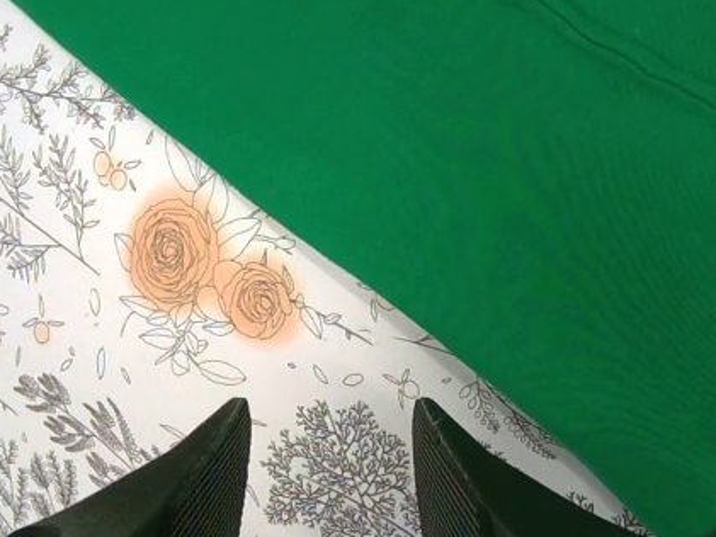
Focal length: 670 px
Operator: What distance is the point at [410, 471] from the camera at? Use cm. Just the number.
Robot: 21.1
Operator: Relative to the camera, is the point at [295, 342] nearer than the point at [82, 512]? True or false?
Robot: false
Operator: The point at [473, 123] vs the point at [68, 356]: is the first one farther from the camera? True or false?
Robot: false
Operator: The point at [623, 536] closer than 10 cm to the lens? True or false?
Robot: true
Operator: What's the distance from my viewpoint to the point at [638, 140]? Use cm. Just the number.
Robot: 17.7
